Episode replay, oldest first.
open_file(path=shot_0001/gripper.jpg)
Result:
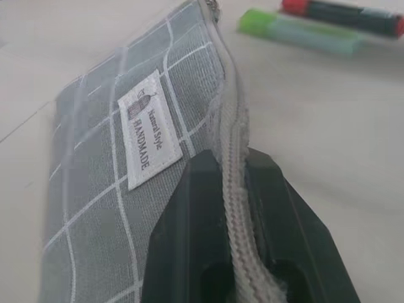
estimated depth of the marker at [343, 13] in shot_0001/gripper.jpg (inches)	12
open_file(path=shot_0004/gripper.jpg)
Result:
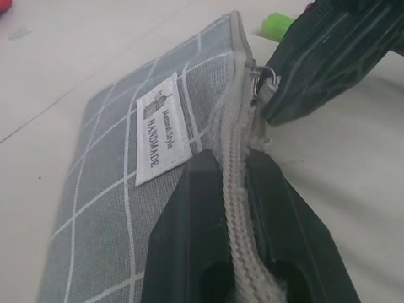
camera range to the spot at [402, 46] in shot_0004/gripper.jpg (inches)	5
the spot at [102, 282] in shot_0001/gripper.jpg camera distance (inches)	4
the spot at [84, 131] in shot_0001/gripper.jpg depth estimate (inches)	7
